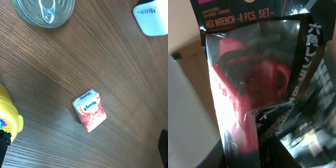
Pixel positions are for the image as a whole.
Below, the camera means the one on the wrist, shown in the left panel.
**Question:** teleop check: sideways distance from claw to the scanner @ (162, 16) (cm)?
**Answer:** right: 15.2

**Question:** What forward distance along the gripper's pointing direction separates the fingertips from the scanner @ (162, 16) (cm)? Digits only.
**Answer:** 24.5

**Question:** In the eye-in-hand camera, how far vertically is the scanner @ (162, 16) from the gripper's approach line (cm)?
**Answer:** up: 6.3

